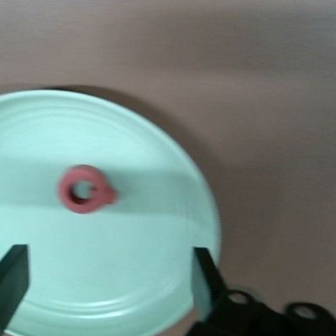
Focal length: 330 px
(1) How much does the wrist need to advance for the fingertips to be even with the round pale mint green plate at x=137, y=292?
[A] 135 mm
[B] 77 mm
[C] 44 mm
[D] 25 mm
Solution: [B] 77 mm
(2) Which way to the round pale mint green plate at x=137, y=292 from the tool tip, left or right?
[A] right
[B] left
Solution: [A] right
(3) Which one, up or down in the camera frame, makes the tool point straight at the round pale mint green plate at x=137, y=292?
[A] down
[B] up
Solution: [A] down
